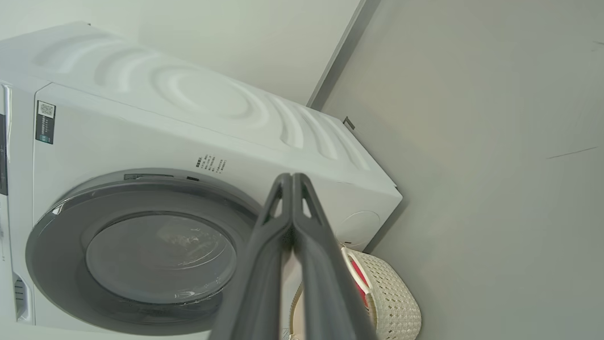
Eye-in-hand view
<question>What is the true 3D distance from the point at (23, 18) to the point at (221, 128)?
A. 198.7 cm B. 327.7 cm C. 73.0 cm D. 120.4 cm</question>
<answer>C</answer>
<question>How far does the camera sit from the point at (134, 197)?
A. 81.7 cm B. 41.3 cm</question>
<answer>B</answer>
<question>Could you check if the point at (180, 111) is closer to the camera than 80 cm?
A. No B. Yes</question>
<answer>B</answer>
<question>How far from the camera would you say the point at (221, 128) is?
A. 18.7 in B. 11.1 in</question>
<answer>A</answer>
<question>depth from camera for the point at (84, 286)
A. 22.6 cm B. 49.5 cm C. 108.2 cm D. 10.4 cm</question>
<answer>B</answer>
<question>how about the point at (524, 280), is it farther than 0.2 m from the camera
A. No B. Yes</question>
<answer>B</answer>
